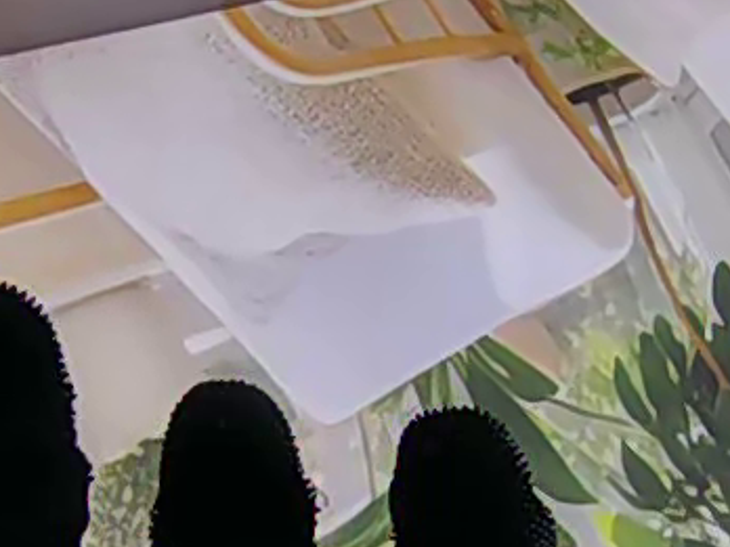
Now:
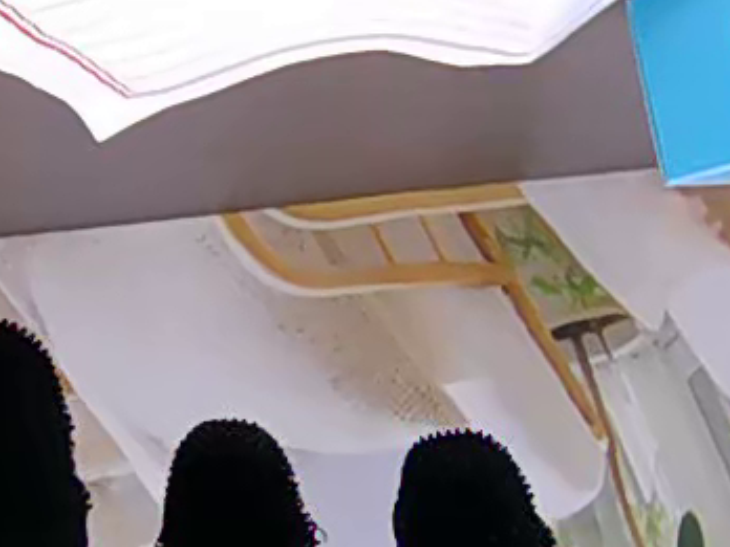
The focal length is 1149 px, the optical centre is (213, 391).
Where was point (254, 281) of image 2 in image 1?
[262, 75]
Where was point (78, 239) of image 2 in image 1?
[84, 49]
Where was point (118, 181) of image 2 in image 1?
out of view
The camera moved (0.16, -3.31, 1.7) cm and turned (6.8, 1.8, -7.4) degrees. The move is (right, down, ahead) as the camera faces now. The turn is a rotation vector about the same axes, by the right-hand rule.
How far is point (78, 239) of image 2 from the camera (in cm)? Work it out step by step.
Match in image 1: (84, 49)
Lens distortion: small
Without the rotation = (84, 49) rotated by (-6.8, -1.8, 7.4) degrees = (87, 176)
Shift in y = 176 - 239 = -63 px
Pixels from centre = 176 - 391 = -215 px
Depth = (focal length × move down - pixels from centre × move ahead) / shift = (1149 × (-3.31) - (-215) × 1.7) / (-63) = (-3803.19 - (-365.5)) / (-63) = -3437.69 / (-63) = 54.6 cm
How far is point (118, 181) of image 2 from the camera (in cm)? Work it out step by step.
Match in image 1: out of view, so can't triangulate
Depth ≈ 44.4 cm
